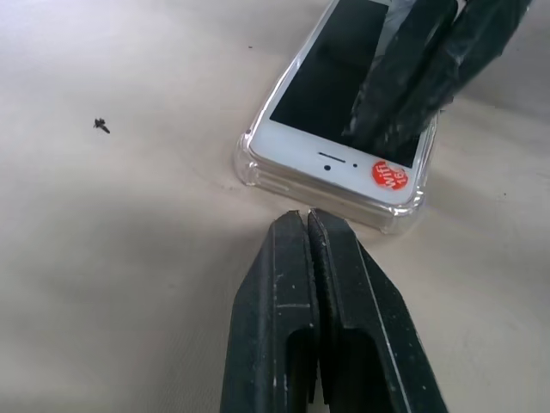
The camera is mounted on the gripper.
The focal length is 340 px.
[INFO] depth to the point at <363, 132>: 4 inches.
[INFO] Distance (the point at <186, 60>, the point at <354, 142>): 3 inches.
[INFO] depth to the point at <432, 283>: 4 inches.
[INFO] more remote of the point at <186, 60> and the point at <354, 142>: The point at <186, 60>.
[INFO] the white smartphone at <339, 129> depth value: 4 inches.
